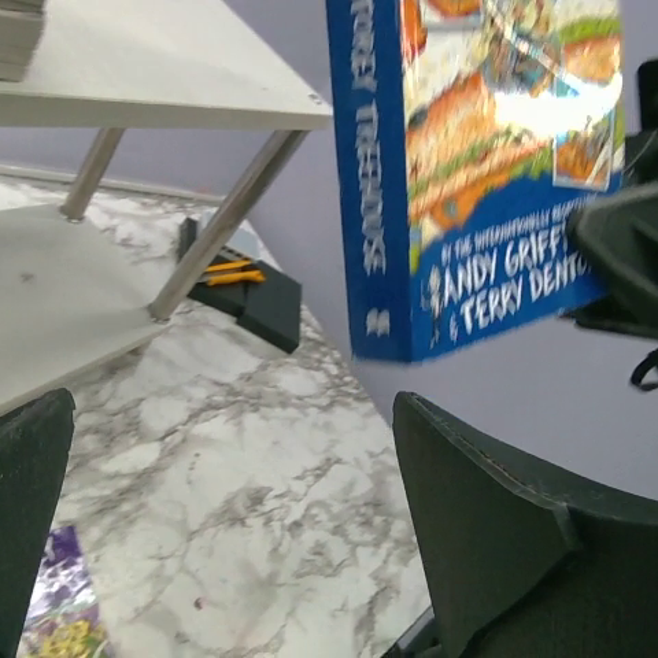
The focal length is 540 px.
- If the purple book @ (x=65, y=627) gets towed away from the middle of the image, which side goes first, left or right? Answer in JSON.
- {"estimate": "left"}
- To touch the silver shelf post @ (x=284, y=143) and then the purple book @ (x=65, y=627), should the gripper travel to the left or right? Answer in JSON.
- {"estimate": "left"}
